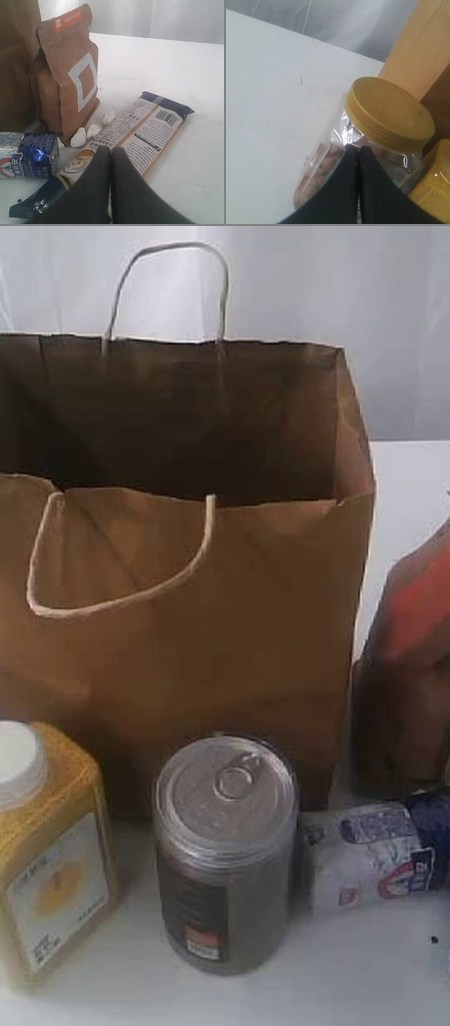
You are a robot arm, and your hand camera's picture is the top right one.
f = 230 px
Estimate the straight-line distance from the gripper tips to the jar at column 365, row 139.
~7.6 cm.
